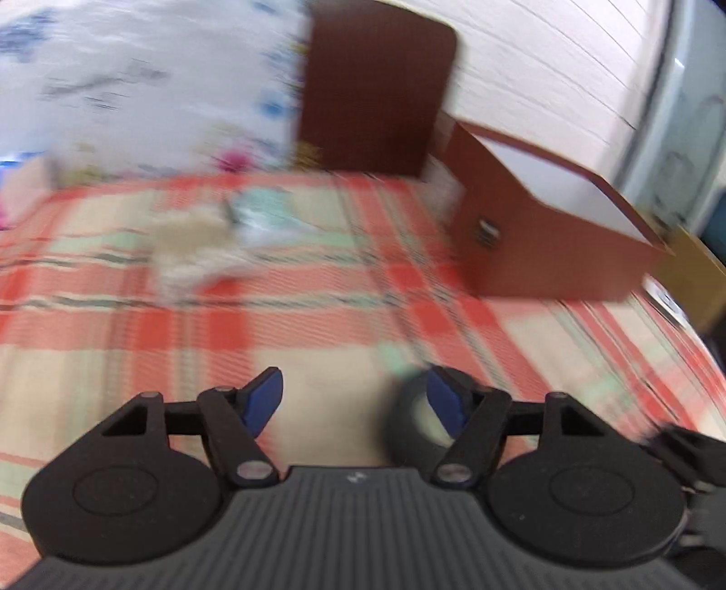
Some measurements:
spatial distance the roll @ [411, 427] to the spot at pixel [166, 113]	41cm.
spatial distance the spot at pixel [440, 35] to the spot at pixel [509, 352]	40cm.
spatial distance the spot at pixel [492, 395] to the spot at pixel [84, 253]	31cm.
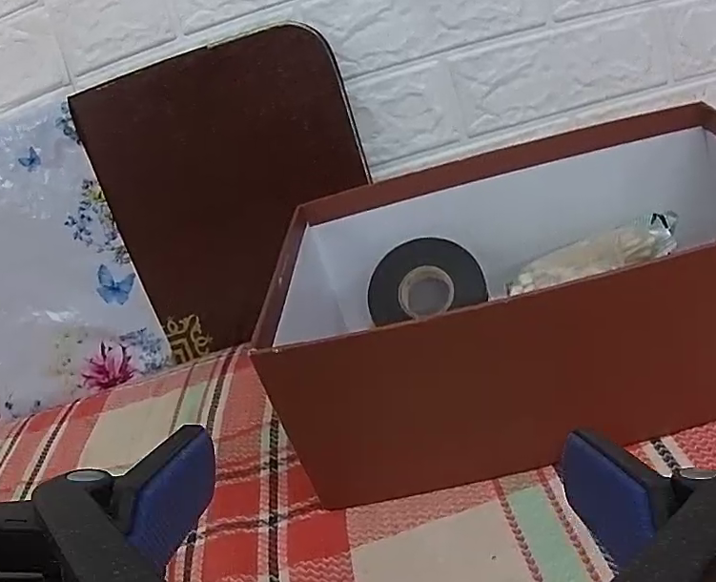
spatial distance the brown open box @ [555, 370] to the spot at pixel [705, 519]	23cm.
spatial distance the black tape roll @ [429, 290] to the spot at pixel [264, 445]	14cm.
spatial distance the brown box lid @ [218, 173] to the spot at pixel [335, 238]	12cm.
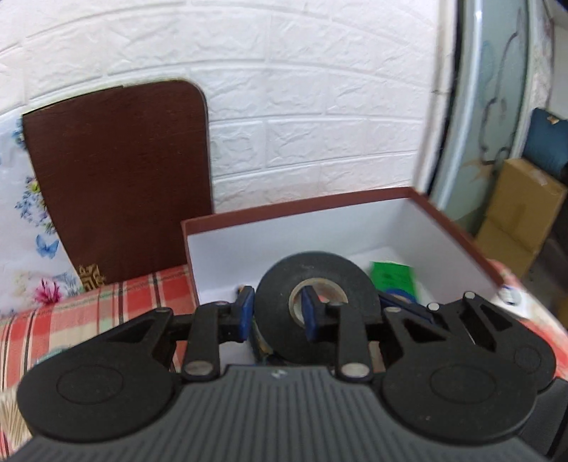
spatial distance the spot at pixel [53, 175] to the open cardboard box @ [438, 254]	47cm.
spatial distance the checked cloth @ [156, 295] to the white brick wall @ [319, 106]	35cm.
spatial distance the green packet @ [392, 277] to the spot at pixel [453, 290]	8cm.
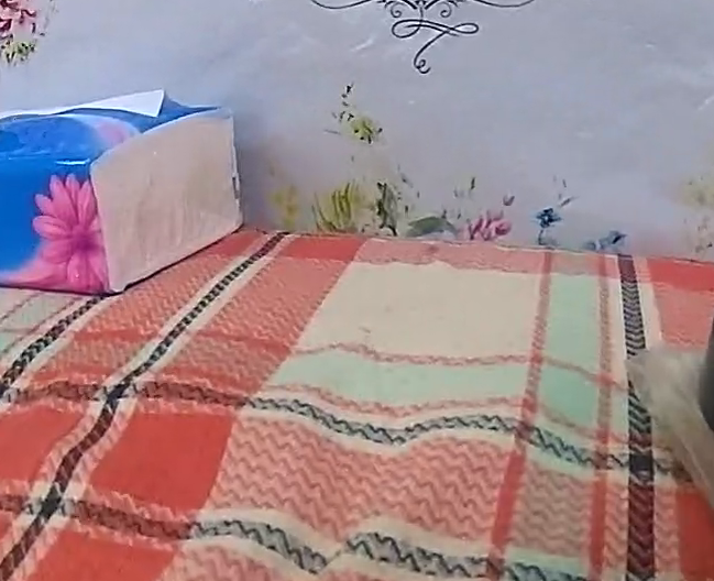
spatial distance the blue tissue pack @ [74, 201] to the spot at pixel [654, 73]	25cm.
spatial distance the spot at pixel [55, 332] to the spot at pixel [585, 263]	21cm.
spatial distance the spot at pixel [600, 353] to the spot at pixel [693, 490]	7cm.
